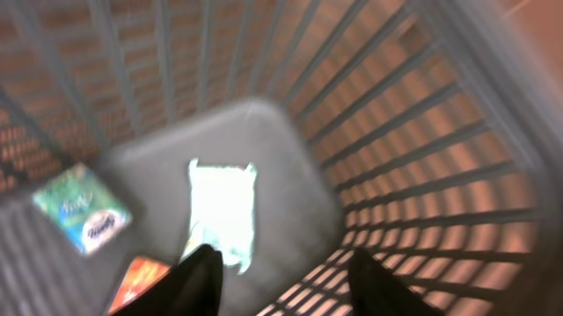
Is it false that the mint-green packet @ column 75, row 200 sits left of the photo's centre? No
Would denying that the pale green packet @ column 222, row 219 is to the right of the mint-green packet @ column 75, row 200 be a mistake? Yes
